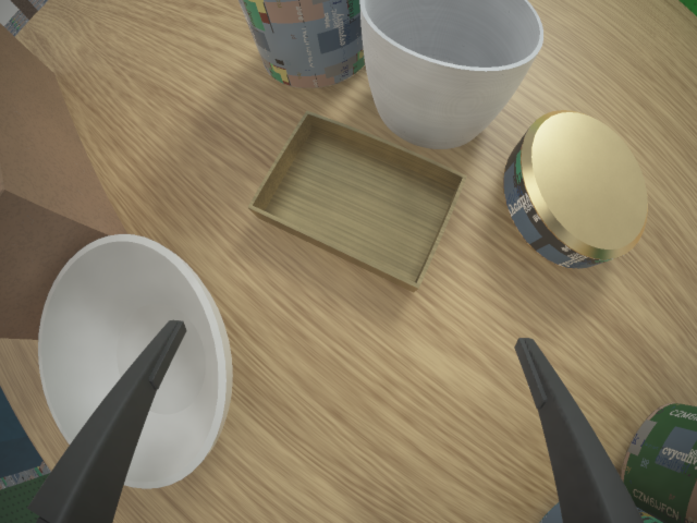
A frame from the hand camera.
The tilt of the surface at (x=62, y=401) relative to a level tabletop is 76 degrees.
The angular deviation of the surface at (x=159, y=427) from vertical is 49 degrees.
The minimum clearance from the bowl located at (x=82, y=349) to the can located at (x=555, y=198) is 0.148 m.
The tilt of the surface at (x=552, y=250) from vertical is 0 degrees.
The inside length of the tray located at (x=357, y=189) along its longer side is 0.088 m.
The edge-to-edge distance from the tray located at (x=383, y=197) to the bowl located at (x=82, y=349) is 0.042 m.
